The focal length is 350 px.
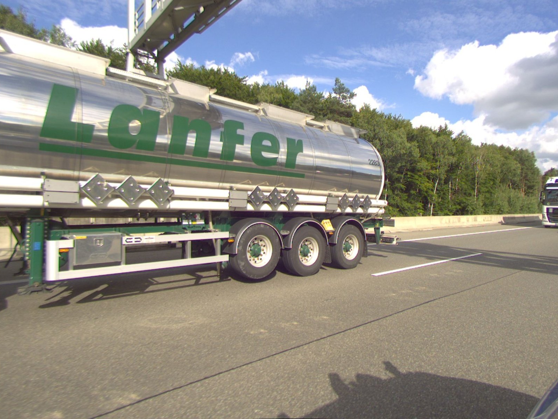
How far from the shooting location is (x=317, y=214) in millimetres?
8565

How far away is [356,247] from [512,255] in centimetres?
578

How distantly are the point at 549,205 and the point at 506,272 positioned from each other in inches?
958

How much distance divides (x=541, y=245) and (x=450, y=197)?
6547cm

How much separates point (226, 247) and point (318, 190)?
2.51 metres

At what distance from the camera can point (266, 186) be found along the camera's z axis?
6971 millimetres

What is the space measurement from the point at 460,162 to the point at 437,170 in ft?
40.5

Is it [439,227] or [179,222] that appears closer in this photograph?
[179,222]

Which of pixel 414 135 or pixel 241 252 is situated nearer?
pixel 241 252

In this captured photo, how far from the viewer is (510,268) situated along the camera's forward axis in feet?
26.7

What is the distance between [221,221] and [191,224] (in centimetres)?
138

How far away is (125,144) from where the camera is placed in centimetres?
537

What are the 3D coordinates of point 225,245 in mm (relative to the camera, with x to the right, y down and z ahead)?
(-1269, 831, 8329)

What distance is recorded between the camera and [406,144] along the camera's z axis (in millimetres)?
51683

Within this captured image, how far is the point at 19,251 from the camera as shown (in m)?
4.82

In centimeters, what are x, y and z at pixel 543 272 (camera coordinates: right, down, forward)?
(615, 140, 781)

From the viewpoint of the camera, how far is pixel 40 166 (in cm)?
468

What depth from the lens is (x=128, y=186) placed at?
209 inches

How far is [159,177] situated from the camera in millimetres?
5646

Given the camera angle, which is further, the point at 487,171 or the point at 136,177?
the point at 487,171

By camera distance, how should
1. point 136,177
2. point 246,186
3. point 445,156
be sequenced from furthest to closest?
point 445,156
point 246,186
point 136,177

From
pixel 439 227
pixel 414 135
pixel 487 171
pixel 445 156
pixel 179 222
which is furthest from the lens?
pixel 487 171

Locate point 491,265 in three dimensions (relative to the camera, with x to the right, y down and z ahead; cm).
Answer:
(546, 138, 870)
